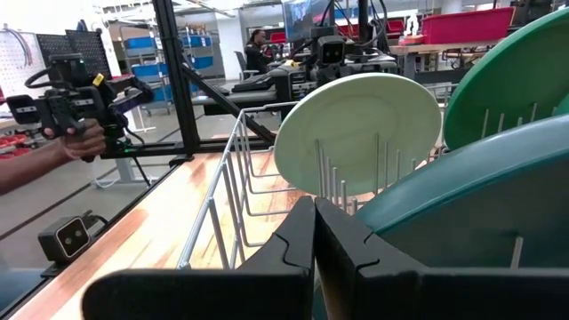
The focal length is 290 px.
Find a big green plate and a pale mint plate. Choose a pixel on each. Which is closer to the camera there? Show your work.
Big green plate: at (518, 78), depth ≈ 41.6 cm
Pale mint plate: at (370, 105), depth ≈ 34.3 cm
Depths: 34.3 < 41.6
Closer to the camera: pale mint plate
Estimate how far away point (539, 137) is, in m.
0.095
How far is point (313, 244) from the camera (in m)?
0.075
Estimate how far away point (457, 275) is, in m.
0.034
